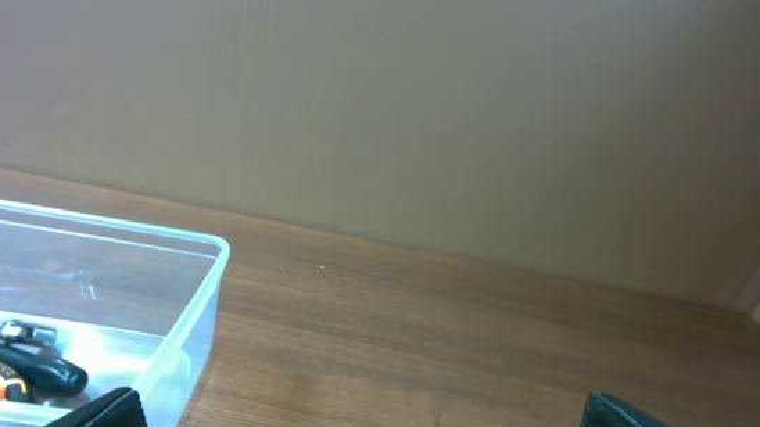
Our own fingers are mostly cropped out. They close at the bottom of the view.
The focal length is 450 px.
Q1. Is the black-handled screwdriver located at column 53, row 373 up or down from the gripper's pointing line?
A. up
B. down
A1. B. down

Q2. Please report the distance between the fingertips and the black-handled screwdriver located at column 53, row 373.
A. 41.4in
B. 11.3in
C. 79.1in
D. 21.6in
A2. B. 11.3in

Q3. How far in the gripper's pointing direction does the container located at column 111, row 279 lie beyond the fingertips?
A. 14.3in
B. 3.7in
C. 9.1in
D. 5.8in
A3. C. 9.1in

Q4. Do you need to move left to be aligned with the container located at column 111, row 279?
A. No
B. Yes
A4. B. Yes

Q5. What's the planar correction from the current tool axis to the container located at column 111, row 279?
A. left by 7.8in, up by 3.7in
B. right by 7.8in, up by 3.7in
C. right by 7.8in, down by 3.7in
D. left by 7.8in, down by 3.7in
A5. D. left by 7.8in, down by 3.7in

